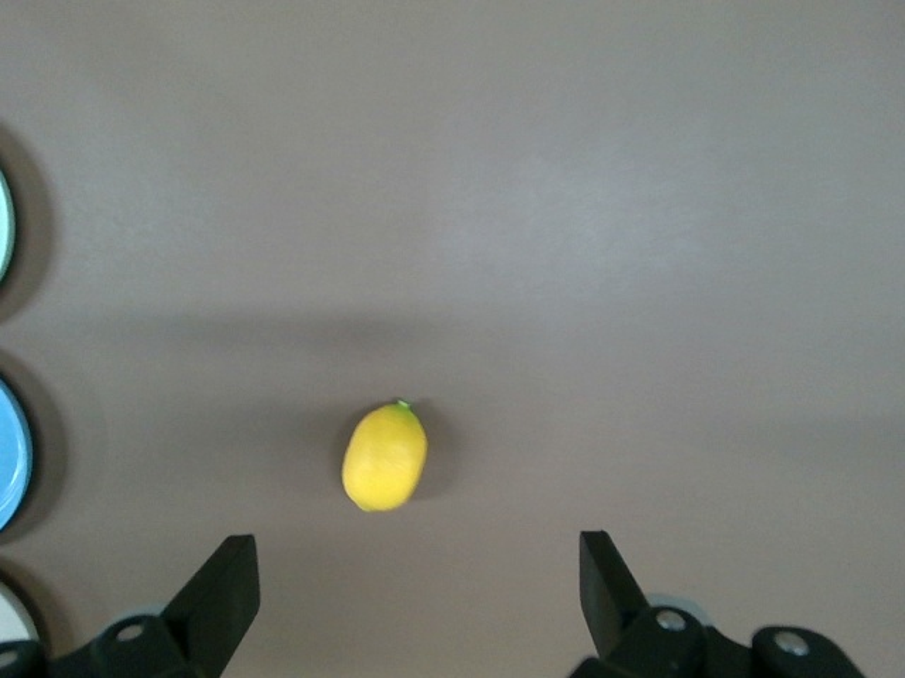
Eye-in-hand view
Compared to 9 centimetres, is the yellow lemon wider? no
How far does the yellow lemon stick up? It's 6.0 centimetres tall.
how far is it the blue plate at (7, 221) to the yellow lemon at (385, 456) Roughly 36.8 centimetres.
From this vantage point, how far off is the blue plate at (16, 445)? Its depth is about 47.3 centimetres.
